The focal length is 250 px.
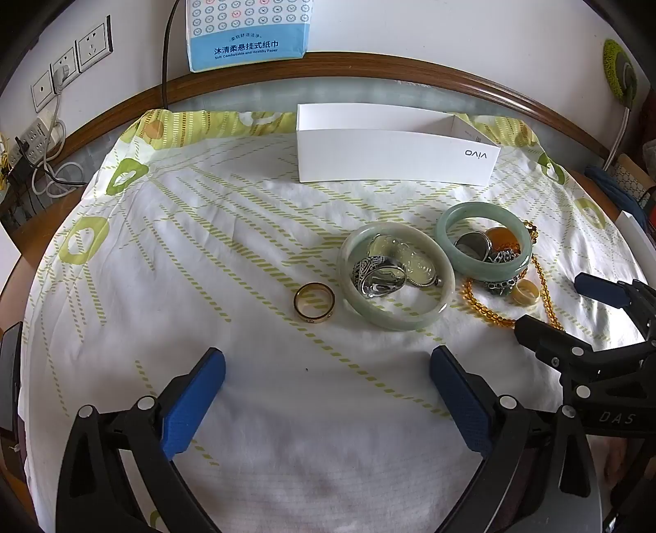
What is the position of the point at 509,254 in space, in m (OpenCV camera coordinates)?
(0.116, -0.016, 0.132)

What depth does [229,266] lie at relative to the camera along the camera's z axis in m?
0.15

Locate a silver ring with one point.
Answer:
[376, 275]

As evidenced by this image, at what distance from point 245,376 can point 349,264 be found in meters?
0.08

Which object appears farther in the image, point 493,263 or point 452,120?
point 452,120

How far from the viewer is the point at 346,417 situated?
0.318ft

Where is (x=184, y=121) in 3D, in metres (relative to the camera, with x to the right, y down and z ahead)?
(-0.205, -0.224, 0.262)

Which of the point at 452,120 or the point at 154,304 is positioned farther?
the point at 452,120

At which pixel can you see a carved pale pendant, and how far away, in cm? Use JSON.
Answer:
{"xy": [399, 258], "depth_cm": 14.7}

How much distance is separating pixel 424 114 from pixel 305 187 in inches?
6.93

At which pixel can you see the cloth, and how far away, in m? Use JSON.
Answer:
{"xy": [205, 254], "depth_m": 0.151}

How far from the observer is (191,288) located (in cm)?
13.6

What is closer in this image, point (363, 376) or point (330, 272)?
point (363, 376)

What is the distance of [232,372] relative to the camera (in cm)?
10.8

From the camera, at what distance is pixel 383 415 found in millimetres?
97

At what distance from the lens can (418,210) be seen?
0.18 meters

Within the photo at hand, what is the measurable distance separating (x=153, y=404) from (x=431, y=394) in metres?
0.11

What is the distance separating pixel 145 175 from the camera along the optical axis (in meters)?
0.22

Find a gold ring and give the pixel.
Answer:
(314, 301)

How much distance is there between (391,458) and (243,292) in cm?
11.3

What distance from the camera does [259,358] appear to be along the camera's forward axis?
0.371 ft
